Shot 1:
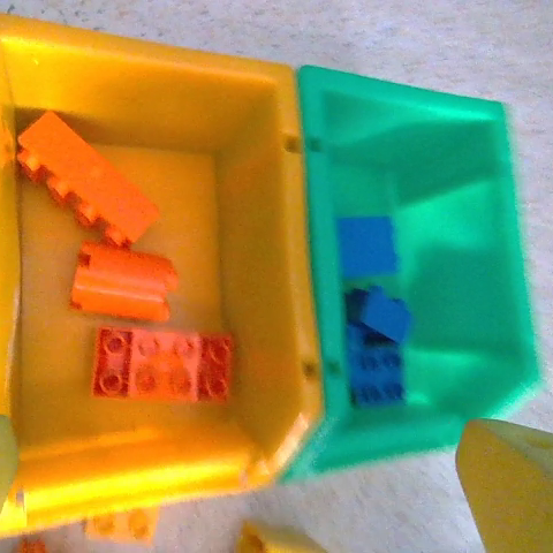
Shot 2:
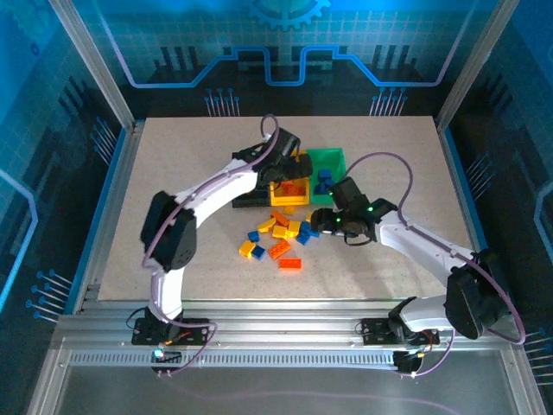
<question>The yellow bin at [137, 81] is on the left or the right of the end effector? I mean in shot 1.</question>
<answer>left</answer>
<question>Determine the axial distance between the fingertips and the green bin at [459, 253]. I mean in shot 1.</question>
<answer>roughly 155 mm</answer>
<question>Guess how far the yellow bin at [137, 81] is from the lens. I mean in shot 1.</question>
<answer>roughly 171 mm</answer>
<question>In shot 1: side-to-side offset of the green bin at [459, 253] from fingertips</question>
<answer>121 mm to the right</answer>
